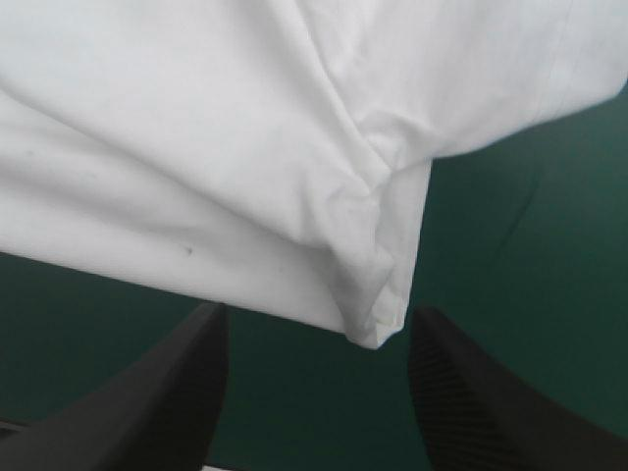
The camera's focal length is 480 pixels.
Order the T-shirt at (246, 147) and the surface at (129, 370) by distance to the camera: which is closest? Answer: the surface at (129, 370)
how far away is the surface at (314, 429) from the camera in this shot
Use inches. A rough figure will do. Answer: 8 in
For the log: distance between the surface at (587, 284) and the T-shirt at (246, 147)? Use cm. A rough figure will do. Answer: 13 cm
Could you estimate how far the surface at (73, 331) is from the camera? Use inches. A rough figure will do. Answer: 8 in
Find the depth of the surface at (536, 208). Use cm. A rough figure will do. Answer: 17 cm
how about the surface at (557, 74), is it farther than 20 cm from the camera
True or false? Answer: false
